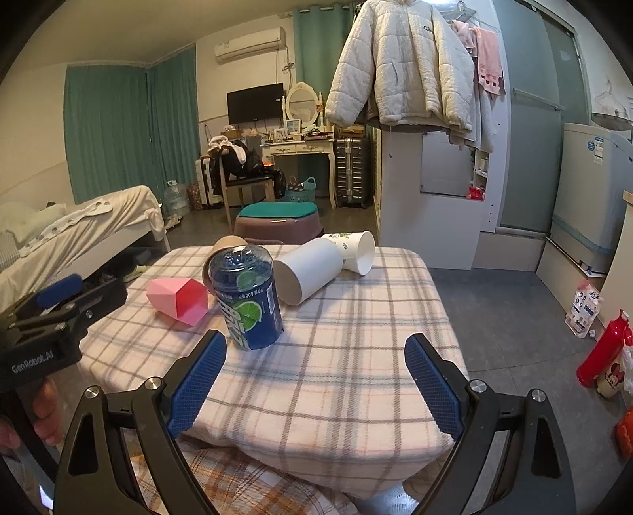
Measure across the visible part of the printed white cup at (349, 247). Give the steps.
Physical size ~ 6.1 cm
Edge pixels: (349, 233), (351, 271)
Size in the image = sqrt((351 - 349)**2 + (271 - 233)**2) = 38 px
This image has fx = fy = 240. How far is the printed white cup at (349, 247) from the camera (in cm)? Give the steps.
Depth = focal length * physical size / size in the image = 240 * 6.1 / 38 = 38.5 cm
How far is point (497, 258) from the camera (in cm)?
125.4
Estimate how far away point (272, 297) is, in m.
0.266
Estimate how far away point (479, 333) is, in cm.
88.2
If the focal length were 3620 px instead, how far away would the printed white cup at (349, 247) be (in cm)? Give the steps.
Depth = focal length * physical size / size in the image = 3620 * 6.1 / 38 = 581.1 cm
